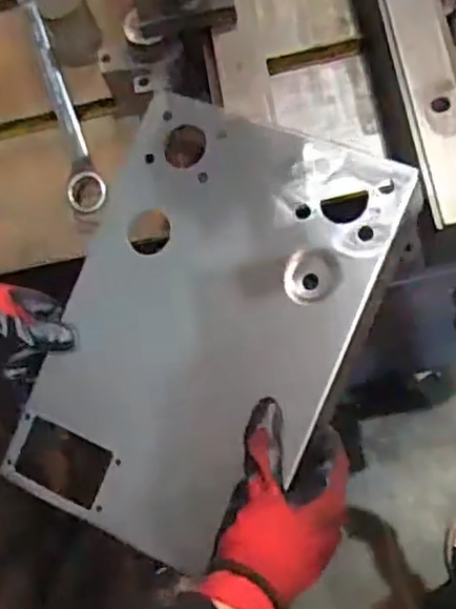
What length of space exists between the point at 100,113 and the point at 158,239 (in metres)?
0.24

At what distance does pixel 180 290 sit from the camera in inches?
19.29

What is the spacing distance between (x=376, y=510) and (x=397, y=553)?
3.46 inches

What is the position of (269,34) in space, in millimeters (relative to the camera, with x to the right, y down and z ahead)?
(39, -245, 672)

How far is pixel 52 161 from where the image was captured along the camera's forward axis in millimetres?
653

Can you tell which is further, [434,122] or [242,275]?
[434,122]

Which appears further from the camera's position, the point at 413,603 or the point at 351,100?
the point at 413,603

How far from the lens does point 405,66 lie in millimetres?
566

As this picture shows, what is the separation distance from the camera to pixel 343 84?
2.158 feet

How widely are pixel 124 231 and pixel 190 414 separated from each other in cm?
13.8

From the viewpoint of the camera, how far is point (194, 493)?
1.516 ft

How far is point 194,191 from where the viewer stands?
50.0 centimetres

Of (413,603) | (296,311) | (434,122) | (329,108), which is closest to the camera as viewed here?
(296,311)

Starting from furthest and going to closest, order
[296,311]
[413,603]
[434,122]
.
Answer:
[413,603] > [434,122] > [296,311]

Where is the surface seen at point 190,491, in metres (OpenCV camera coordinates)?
(-0.025, 0.127, 0.463)

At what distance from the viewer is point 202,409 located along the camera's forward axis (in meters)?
0.48

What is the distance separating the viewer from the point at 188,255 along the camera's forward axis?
0.49 meters

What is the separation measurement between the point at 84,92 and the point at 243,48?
0.18 m

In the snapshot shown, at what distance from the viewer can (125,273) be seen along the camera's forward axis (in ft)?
1.64

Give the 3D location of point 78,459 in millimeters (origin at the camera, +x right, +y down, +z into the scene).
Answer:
(-107, 111, 492)

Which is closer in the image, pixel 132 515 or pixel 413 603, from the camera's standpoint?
pixel 132 515

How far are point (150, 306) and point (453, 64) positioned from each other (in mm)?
304

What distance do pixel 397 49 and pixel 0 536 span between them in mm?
513
